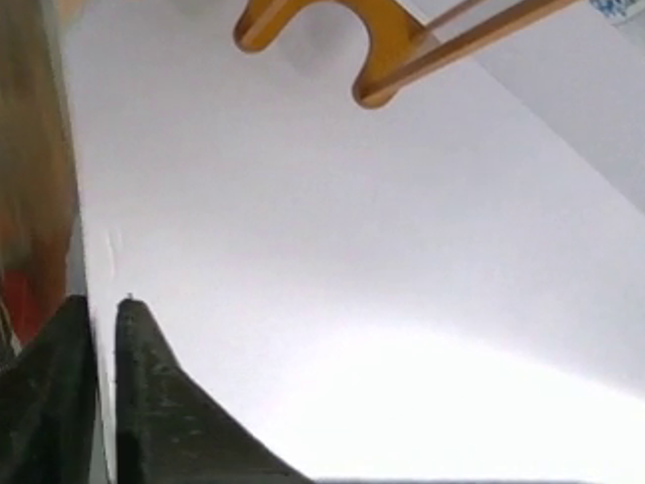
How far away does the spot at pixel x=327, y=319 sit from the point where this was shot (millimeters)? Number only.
1045
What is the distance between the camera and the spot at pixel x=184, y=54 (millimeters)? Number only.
991
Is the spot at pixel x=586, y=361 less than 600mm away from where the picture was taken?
No.
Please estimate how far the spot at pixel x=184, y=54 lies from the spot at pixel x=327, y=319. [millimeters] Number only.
355
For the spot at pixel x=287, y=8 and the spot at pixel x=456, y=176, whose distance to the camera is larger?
spot at pixel x=456, y=176
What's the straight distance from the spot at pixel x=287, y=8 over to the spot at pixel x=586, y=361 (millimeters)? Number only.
568
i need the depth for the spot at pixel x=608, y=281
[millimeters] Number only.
1140
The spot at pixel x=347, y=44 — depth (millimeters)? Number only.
1045
